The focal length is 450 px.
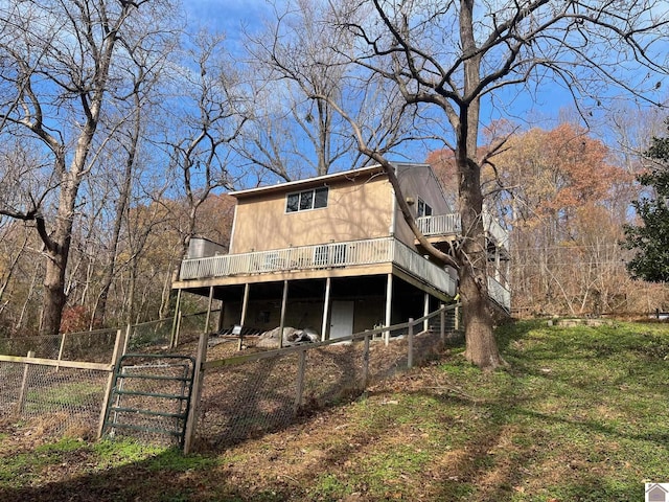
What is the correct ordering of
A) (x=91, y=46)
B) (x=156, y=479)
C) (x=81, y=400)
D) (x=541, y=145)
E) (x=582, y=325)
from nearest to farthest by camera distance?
1. (x=156, y=479)
2. (x=81, y=400)
3. (x=91, y=46)
4. (x=582, y=325)
5. (x=541, y=145)

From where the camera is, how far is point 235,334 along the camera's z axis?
17.6 metres

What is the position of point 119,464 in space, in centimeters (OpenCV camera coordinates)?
(-247, 246, 524)

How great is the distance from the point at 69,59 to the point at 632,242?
14.3 metres

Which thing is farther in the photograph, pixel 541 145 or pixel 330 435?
pixel 541 145

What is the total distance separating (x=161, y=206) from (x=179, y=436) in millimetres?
22587

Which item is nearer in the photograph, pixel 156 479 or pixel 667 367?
pixel 156 479

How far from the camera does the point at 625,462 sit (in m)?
4.86

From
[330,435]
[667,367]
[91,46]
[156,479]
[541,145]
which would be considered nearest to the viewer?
[156,479]

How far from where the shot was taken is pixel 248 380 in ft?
24.1

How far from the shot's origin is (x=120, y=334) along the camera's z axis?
6594 millimetres

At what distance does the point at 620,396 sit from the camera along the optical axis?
761 cm

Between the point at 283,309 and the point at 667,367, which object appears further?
the point at 283,309

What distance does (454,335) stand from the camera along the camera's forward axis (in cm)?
1309

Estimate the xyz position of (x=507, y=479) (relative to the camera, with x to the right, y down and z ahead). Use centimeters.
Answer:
(172, 227, 451)

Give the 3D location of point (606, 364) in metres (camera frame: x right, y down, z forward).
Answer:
(5.94, 2.47, 9.91)

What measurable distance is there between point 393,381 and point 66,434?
541 cm

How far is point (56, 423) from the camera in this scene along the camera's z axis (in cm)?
677

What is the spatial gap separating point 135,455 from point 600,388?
7676 millimetres

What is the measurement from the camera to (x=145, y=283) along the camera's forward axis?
26.3 metres

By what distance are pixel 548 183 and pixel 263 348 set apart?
2186 centimetres

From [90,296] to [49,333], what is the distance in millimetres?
10927

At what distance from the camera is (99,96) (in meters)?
11.4
